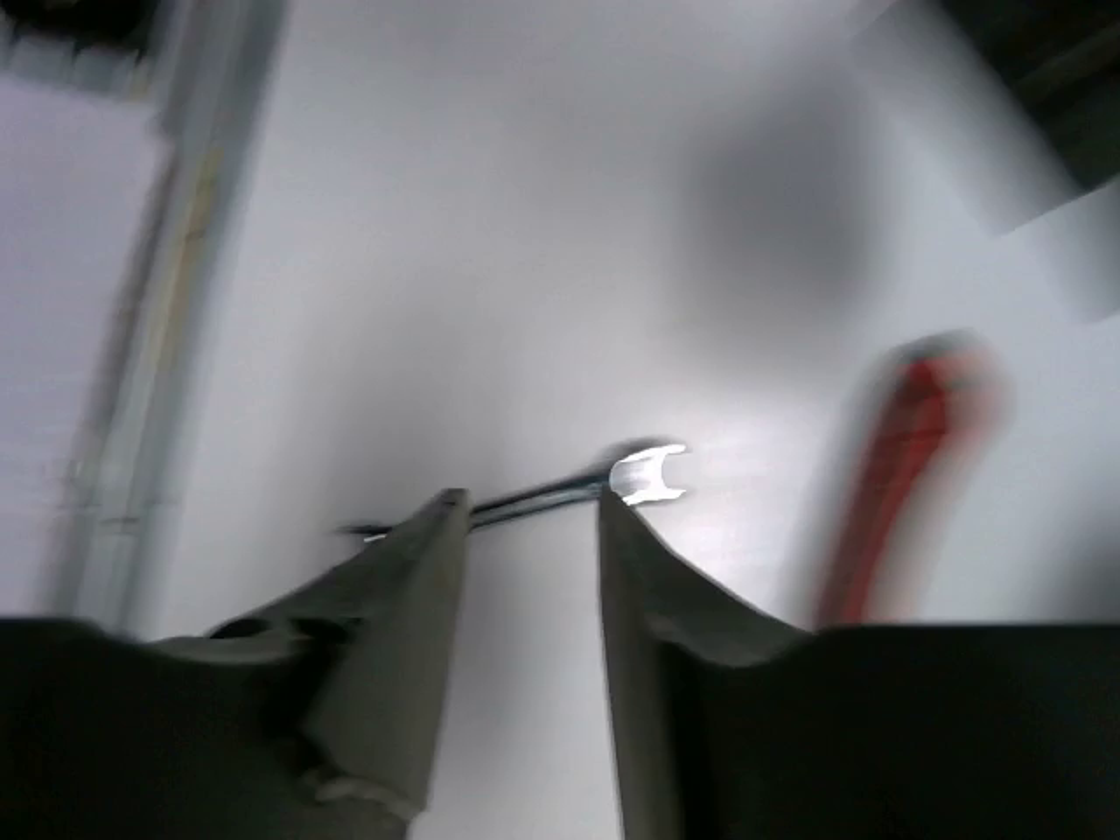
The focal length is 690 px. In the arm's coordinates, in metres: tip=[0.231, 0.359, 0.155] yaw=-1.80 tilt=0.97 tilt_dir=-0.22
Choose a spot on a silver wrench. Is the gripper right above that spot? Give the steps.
Silver wrench: at (636, 476)
Going straight down, the gripper lands at: (549, 498)
Gap right in the picture: about 0.036 m
Gap up in the picture: about 0.009 m
Picture right, in the arm's axes = (cos(yaw), sin(yaw)) = (cos(-1.80), sin(-1.80)) = (-0.227, -0.974)
Picture up, in the arm's axes = (-sin(yaw), cos(yaw)) = (0.974, -0.227)
Move = gap right * picture right + gap up * picture up = 0.036 * (-0.227, -0.974) + 0.009 * (0.974, -0.227) = (0.001, -0.037) m
New position = tip + move = (0.231, 0.359) + (0.001, -0.037) = (0.232, 0.322) m
Distance to move = sqrt(0.001^2 + (-0.037)^2) = 0.037 m
Lined up (within 0.02 m)? 0.037 >= 0.02, so no
